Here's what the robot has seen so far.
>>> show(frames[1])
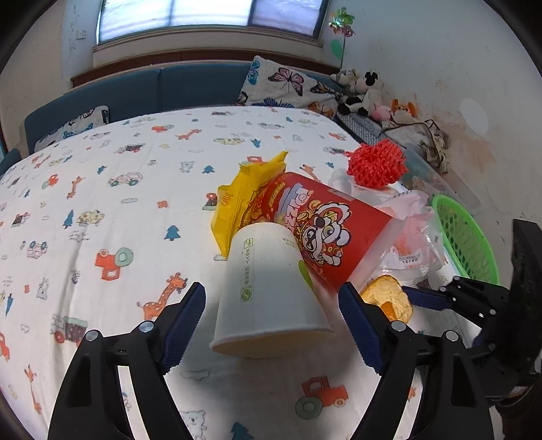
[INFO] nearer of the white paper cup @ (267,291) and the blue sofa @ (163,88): The white paper cup
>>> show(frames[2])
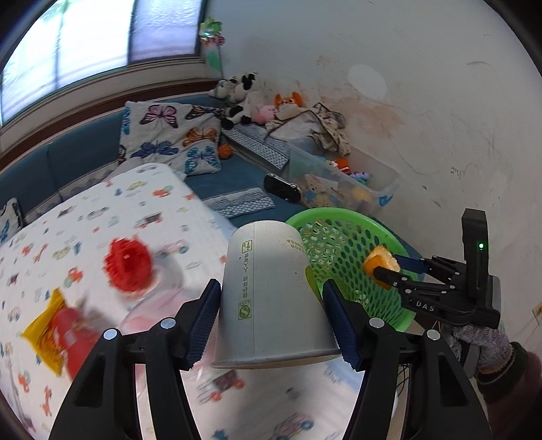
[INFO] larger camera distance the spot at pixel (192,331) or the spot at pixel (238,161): The spot at pixel (238,161)
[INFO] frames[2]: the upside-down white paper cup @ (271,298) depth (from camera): 92 millimeters
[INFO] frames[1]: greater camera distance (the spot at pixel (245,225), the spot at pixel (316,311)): The spot at pixel (245,225)
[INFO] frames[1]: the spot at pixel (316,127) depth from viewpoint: 431 millimeters
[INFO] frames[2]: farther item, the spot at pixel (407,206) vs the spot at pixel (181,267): The spot at pixel (407,206)
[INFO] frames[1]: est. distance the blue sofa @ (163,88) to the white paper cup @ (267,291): 1208 millimeters
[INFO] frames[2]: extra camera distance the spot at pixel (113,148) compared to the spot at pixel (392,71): 266 millimeters
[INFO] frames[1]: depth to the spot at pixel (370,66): 995 millimeters
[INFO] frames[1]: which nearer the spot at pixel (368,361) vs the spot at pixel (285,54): The spot at pixel (368,361)
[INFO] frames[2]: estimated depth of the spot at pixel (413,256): 762 millimeters
